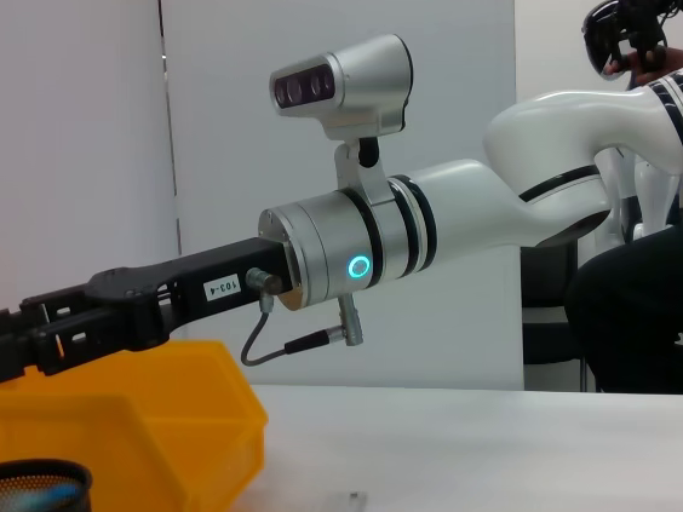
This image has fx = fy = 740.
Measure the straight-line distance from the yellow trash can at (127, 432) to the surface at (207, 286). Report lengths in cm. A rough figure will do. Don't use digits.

eleven centimetres

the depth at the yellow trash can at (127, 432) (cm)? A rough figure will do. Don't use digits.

forty-four centimetres

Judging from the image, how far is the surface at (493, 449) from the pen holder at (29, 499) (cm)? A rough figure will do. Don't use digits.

thirty-nine centimetres

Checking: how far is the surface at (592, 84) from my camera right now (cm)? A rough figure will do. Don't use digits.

two hundred sixty-five centimetres

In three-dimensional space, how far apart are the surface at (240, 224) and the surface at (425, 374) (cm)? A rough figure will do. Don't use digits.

twenty-eight centimetres

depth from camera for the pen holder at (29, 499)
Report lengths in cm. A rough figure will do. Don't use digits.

thirty-seven centimetres

